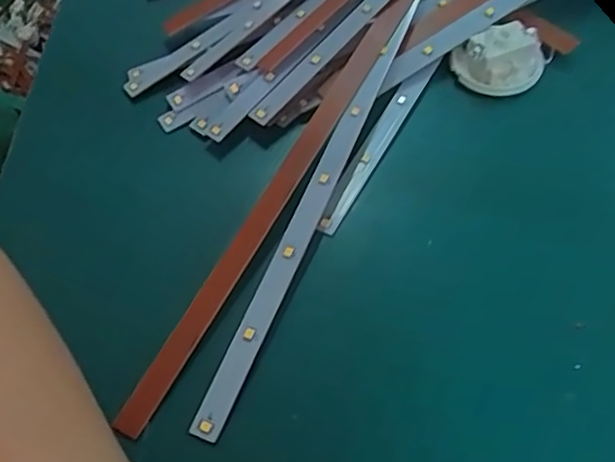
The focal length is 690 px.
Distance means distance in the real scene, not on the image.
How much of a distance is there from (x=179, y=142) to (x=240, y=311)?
0.090 m

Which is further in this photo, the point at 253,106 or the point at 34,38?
the point at 34,38

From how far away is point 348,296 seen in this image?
12.09 inches

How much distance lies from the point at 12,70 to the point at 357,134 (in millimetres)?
999

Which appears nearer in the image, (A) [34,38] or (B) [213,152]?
(B) [213,152]

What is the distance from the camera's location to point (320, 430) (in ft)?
1.065

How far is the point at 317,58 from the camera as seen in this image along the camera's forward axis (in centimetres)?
29.1

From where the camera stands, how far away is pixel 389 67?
11.38 inches

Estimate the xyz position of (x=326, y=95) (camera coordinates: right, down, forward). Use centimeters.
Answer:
(0.8, -5.6, 28.9)

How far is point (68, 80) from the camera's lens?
30.6 cm

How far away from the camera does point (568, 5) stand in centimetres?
31.1

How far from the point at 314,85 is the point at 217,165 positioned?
0.171 feet

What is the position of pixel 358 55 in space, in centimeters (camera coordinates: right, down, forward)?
(2.2, -7.4, 29.3)

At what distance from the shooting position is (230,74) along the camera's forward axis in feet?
0.981

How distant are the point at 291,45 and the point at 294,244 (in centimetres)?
9.6

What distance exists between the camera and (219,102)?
0.293 m

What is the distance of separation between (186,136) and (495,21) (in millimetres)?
141

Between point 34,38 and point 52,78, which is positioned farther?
point 34,38

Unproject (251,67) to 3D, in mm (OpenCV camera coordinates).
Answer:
(-24, -70, 296)

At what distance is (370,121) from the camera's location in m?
0.280

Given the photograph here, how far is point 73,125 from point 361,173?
0.129 m
